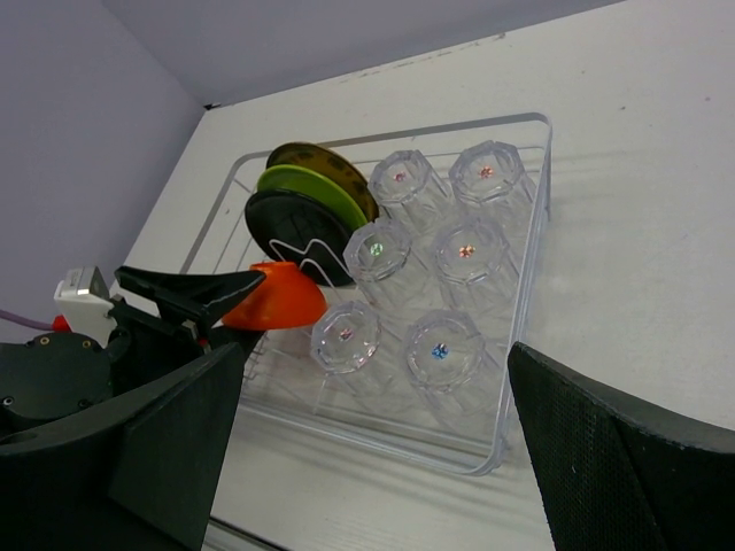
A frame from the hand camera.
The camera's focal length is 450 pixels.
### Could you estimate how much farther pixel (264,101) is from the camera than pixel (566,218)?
Depth-wise, pixel (264,101) exceeds pixel (566,218) by 40.7cm.

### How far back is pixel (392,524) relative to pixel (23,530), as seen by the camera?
The distance from the camera to pixel (392,524) exceeds that to pixel (23,530) by 33.4cm.

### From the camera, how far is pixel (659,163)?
Pixel (659,163) lies at roughly 43.9cm from the camera.

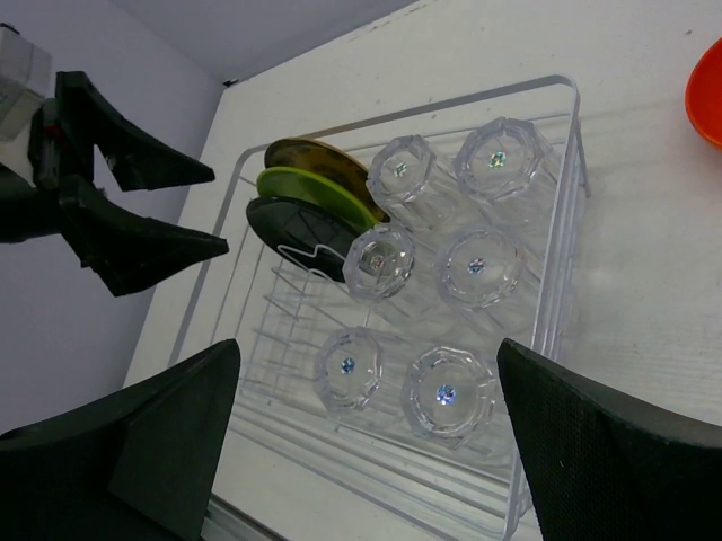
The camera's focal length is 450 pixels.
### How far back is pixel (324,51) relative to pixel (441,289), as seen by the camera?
The distance from the camera to pixel (324,51) exceeds that to pixel (441,289) by 41.3cm.

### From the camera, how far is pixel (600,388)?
Pixel (600,388) lies at roughly 9.9cm from the camera.

